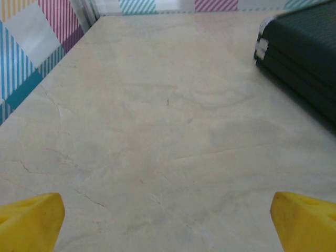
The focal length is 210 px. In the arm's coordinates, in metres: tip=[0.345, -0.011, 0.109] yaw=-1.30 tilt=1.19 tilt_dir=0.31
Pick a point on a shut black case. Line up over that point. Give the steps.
Shut black case: pixel (304, 58)
Going straight down, the gripper lands at: (178, 248)
Error right in the image: about 0.133 m
Error up in the image: about 0.145 m
Image right, in the arm's axes = (cos(yaw), sin(yaw)) = (cos(-1.30), sin(-1.30)) = (0.267, -0.964)
Image up, in the arm's axes = (-sin(yaw), cos(yaw)) = (0.964, 0.267)
Move = error right * image right + error up * image up = 0.133 * (0.267, -0.964) + 0.145 * (0.964, 0.267) = (0.175, -0.089) m
Goal = tip + move = (0.345, -0.011) + (0.175, -0.089) = (0.520, -0.100) m
Distance to move = sqrt(0.175^2 + (-0.089)^2) = 0.196 m
Lined up to begin with (within 0.02 m)? 0.196 >= 0.02, so no
